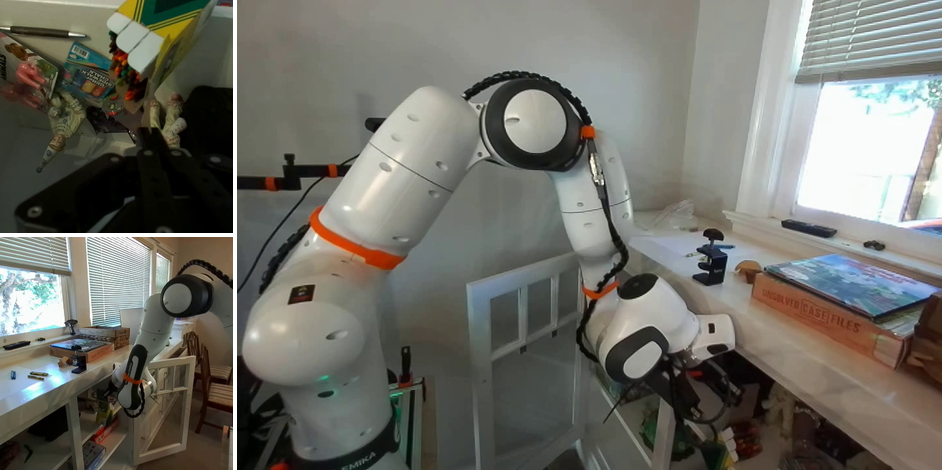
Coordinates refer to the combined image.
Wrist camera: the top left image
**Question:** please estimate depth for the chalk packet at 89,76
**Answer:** 37.9 centimetres

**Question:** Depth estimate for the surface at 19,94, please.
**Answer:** 43.6 centimetres

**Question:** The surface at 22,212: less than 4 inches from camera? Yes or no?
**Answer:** Yes

